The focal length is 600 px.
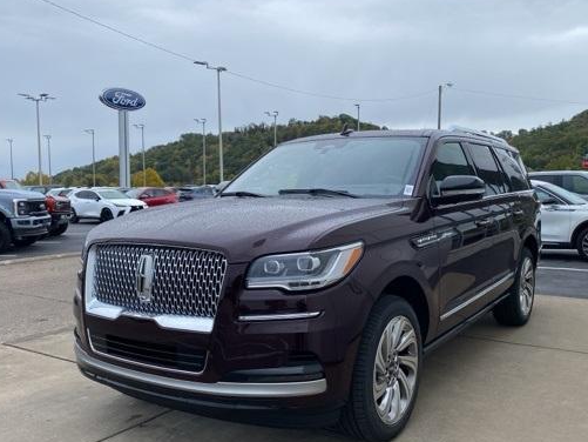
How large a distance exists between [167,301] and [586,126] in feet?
221

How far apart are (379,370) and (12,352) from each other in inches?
140

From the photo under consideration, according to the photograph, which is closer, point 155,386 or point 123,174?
point 155,386

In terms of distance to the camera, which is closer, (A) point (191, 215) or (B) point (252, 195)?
(A) point (191, 215)

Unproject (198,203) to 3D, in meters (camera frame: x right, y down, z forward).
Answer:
(-0.63, -0.11, 4.03)

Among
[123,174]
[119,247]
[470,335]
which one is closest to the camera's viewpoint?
[119,247]

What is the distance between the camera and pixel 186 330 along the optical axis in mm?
2872

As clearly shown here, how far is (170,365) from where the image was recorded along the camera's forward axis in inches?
116

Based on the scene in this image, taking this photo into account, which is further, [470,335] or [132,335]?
[470,335]

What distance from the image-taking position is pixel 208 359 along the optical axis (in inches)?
111

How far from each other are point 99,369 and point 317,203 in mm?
1526

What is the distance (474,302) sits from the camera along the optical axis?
4411mm

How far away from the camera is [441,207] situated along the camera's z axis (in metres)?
3.91

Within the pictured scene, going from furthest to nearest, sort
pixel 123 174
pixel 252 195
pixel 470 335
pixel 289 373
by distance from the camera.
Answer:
1. pixel 123 174
2. pixel 470 335
3. pixel 252 195
4. pixel 289 373

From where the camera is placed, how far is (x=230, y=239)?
115 inches

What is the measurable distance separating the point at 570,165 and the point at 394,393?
50.8m

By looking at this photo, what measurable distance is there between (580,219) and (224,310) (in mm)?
9658

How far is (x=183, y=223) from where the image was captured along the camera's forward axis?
324cm

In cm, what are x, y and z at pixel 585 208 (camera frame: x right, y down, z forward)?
(533, -23, 1074)

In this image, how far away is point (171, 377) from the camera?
2.93m

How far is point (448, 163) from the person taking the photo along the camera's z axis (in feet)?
14.2

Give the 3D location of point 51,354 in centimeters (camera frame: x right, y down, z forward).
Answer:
(-205, 113, 516)

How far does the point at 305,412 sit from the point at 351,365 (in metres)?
0.32
